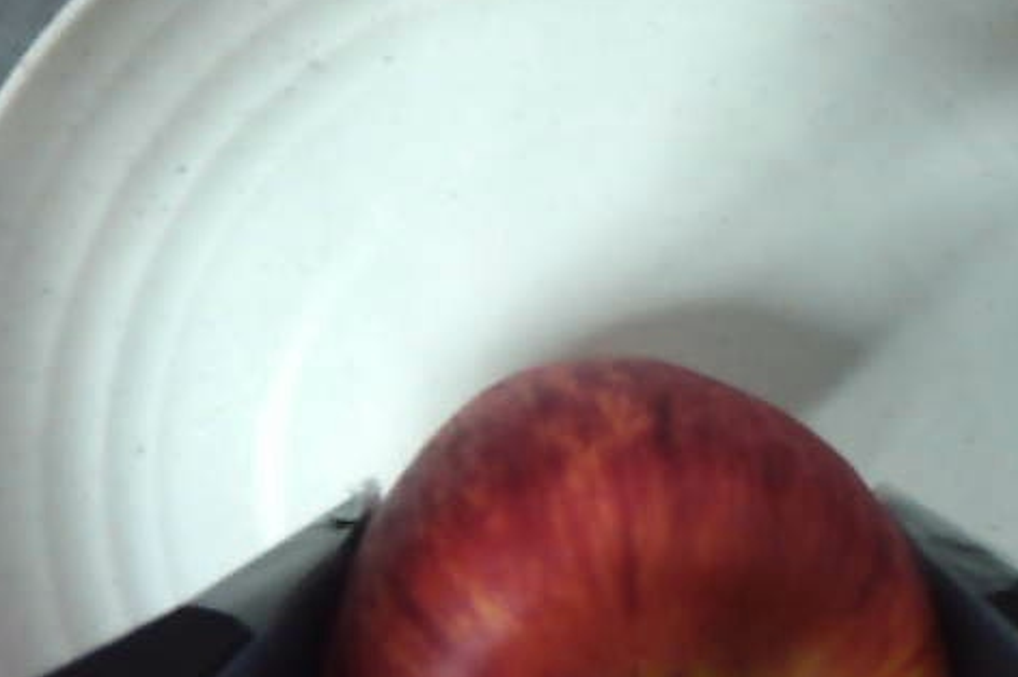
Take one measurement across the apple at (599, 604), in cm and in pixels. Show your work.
Actual size: about 5.8 cm
Endpoints: (341, 604), (930, 604)
Apparent size = 930 - 341 = 589 px
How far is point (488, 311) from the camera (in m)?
0.14
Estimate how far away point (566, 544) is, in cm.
8.5
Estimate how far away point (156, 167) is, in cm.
13.1
